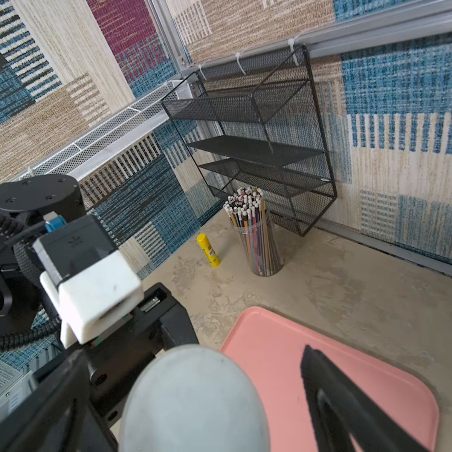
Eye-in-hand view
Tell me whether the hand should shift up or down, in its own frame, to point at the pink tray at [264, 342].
down
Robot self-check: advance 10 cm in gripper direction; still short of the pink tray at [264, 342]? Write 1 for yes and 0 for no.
1
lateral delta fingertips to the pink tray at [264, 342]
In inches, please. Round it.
5 in right
